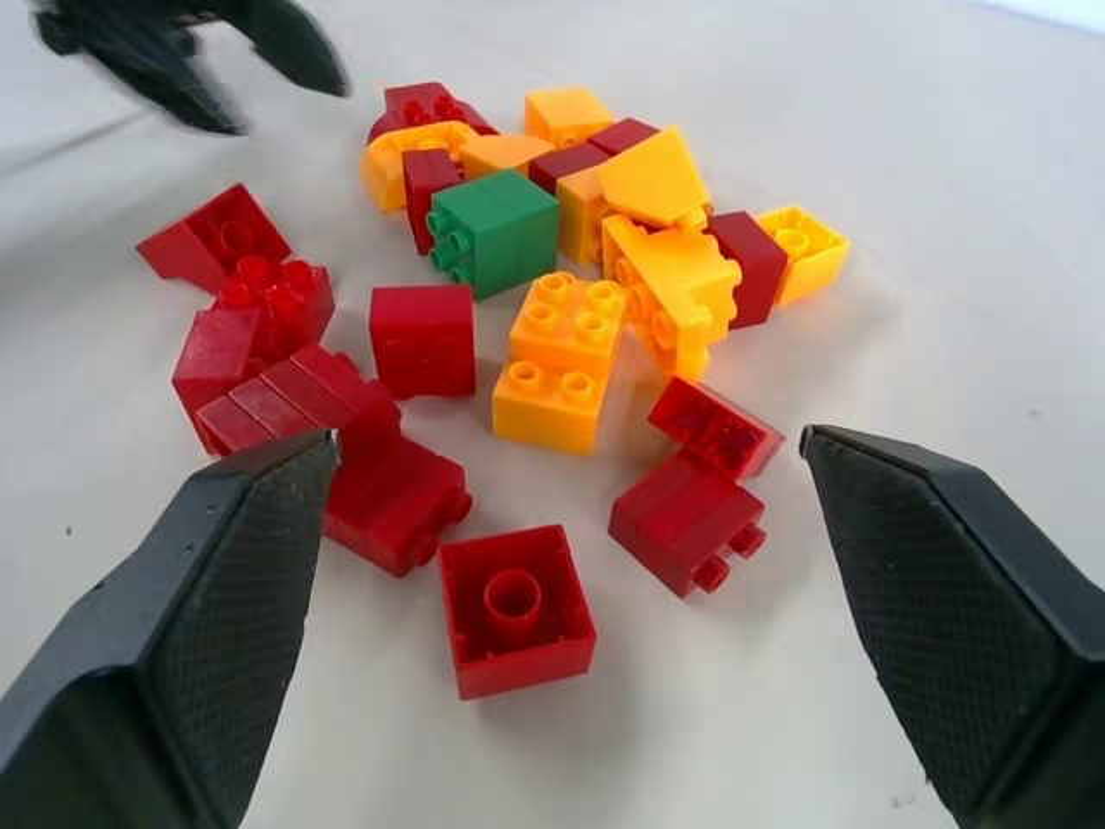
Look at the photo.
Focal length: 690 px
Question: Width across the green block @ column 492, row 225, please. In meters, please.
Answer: 0.049m.

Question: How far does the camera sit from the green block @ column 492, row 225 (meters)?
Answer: 0.229m.

